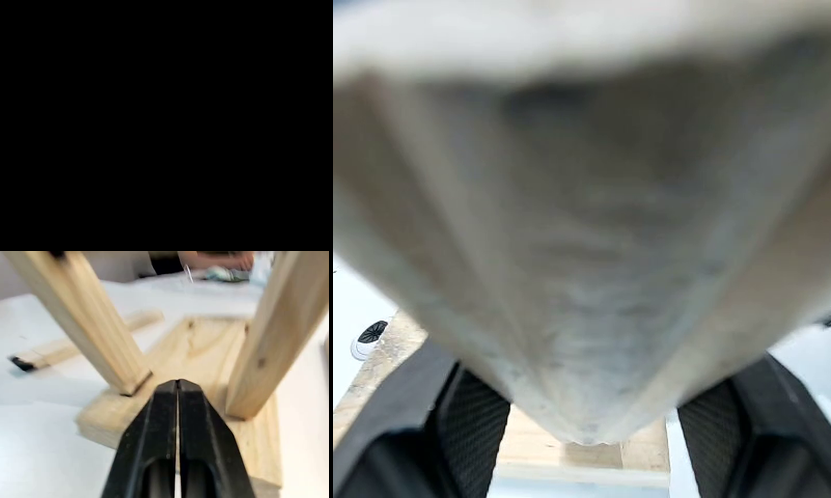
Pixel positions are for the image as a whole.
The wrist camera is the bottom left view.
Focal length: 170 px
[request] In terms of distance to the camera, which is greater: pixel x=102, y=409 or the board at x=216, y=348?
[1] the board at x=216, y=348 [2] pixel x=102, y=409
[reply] 1
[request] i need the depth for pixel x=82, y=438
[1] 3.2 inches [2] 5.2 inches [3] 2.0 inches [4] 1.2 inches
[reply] 2
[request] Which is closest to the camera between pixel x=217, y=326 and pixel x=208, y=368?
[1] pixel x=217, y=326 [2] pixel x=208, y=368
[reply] 2
